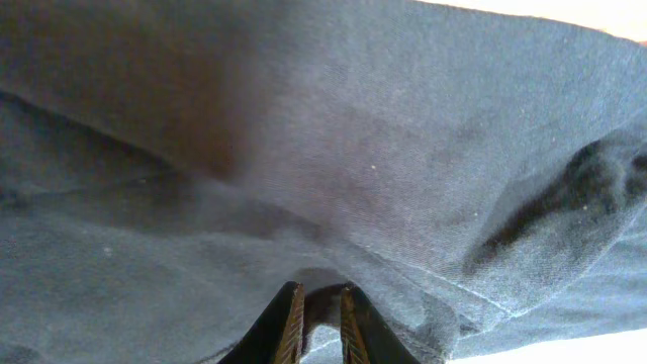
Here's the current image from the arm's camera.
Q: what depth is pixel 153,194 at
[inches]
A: 3.9 in
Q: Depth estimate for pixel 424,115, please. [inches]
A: 4.3 in
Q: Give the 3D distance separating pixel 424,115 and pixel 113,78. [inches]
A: 3.6 in
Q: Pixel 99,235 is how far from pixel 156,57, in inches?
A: 2.2 in
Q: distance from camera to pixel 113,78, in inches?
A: 3.4 in
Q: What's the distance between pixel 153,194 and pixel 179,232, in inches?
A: 0.6 in
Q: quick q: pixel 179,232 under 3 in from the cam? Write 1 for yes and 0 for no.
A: 0
